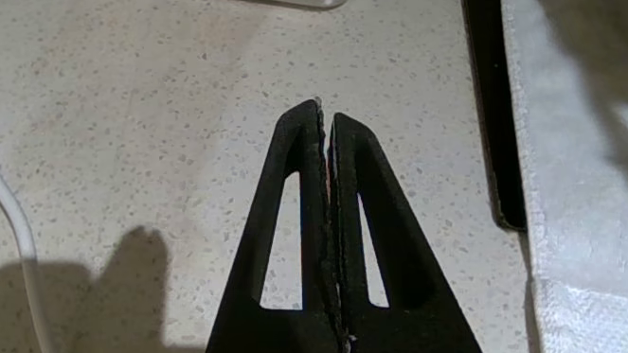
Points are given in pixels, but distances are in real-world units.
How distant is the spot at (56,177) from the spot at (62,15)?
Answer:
4.8in
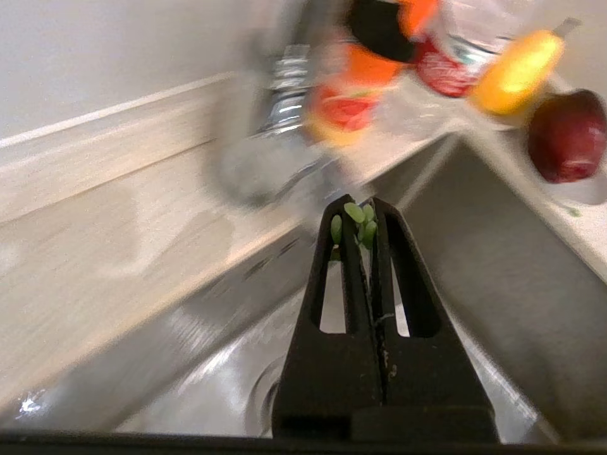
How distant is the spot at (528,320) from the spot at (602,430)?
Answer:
6.3in
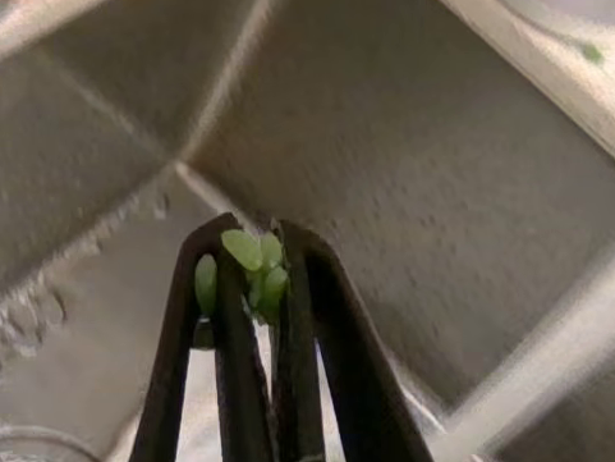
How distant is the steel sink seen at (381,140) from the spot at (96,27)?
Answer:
7.4in
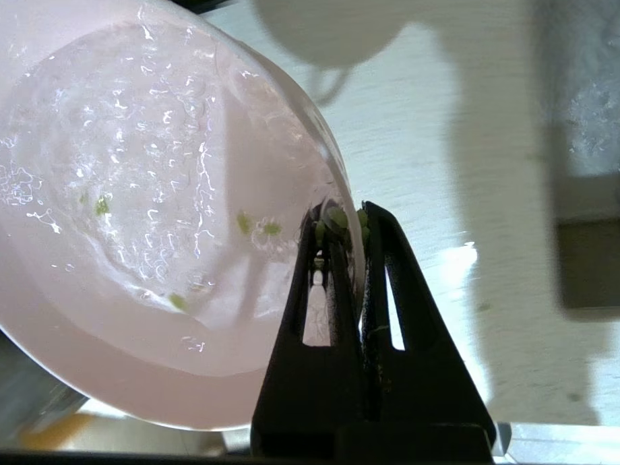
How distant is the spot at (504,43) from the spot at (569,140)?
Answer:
9.6in
